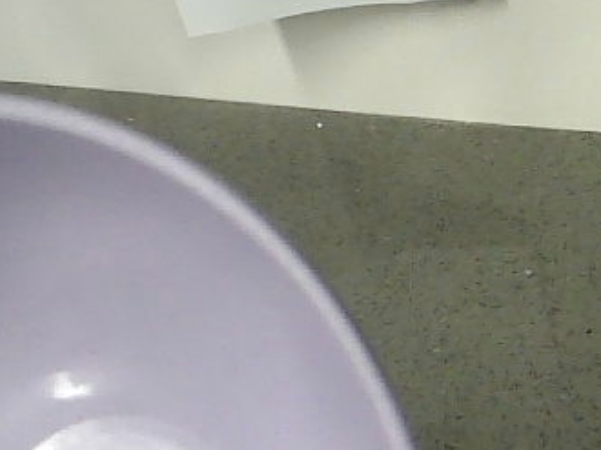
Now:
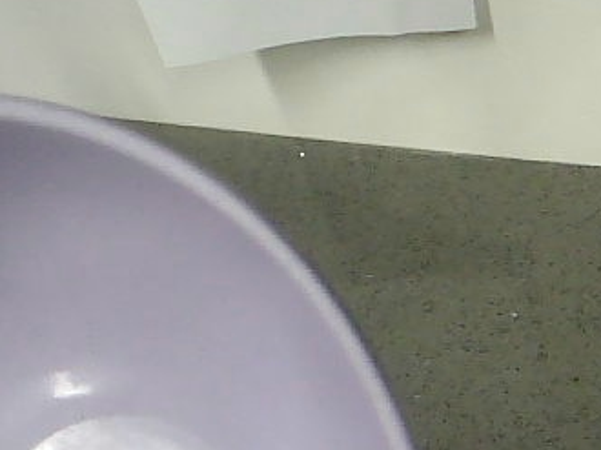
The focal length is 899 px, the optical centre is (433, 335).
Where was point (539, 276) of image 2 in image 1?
[552, 236]
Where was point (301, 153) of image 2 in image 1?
[318, 124]
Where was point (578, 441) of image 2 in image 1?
[591, 389]
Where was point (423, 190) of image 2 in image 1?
[438, 157]
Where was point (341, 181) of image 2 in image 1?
[358, 149]
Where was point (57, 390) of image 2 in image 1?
moved
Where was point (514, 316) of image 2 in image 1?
[528, 273]
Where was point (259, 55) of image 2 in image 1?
[278, 24]
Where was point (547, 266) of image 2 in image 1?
[559, 227]
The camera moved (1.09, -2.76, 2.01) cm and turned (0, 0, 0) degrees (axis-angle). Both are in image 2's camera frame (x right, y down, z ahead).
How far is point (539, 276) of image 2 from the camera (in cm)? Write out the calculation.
Same point in image 1: (552, 236)
Lens distortion: small
Corrected for the turn = (552, 236) rotated by (0, 0, 0) degrees = (552, 236)
Parallax in y = 236 - 276 = -40 px
Pixels from centre = 236 - 335 = -99 px
Depth = (focal length * move down - pixels from centre * move ahead) / parallax = (899 * (-2.76) - (-99) * 2.01) / (-40) = (-2481.24 - (-198.99)) / (-40) = -2282.25 / (-40) = 57.1 cm
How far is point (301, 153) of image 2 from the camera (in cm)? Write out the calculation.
Same point in image 1: (318, 124)
Lens distortion: small
Corrected for the turn = (318, 124) rotated by (0, 0, 0) degrees = (318, 124)
Parallax in y = 124 - 153 = -29 px
Pixels from centre = 124 - 335 = -211 px
Depth = (focal length * move down - pixels from centre * move ahead) / parallax = (899 * (-2.76) - (-211) * 2.01) / (-29) = (-2481.24 - (-424.11)) / (-29) = -2057.13 / (-29) = 70.9 cm
